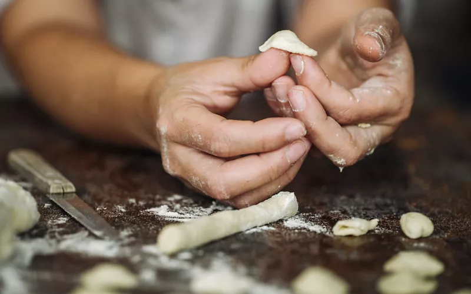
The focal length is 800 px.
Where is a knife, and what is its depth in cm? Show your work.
Pixel: (59, 190)
Opposite edges: (12, 150), (116, 239)
Apparent size = sqrt((116 - 12)^2 + (239 - 150)^2) = 137 px
True size ≈ 9.7 cm
Depth = focal length * true size / apparent size = 800 * 9.7 / 137 = 56.6 cm
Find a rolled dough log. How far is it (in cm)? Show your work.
Pixel: (225, 223)
Opposite edges: (157, 244), (297, 202)
Apparent size = sqrt((297 - 157)^2 + (244 - 202)^2) = 146 px
True size ≈ 9.1 cm
Depth = focal length * true size / apparent size = 800 * 9.1 / 146 = 49.9 cm
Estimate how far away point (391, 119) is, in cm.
58.1
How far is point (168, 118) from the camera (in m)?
0.538
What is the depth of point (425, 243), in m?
0.501
